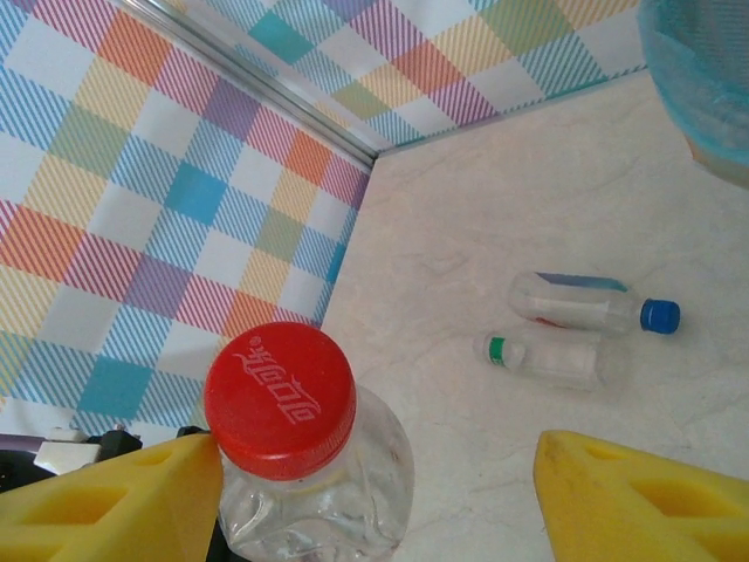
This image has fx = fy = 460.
- camera-to-blue cap near column 661, row 316 distance (cm): 40.9
- the blue cap near column 661, row 316 side relative to gripper (left/right): right
